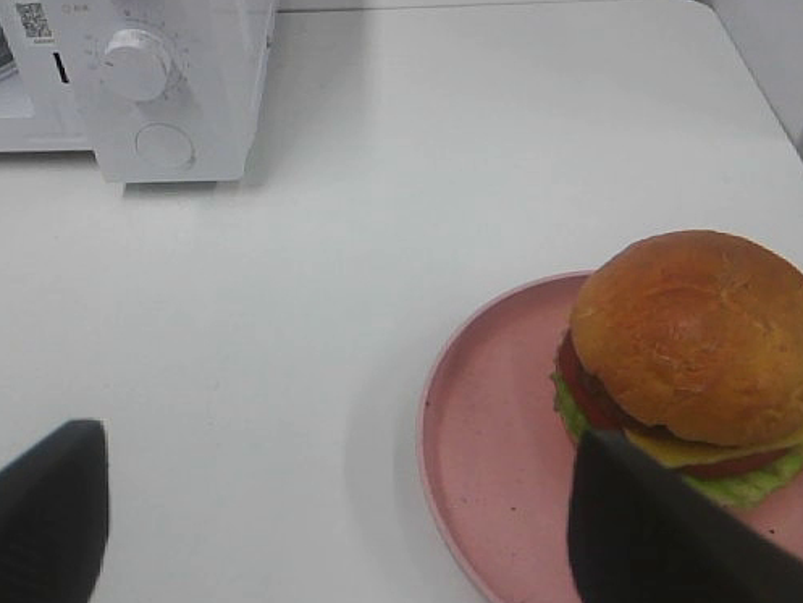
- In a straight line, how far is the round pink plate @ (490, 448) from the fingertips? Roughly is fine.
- Around 280 mm.
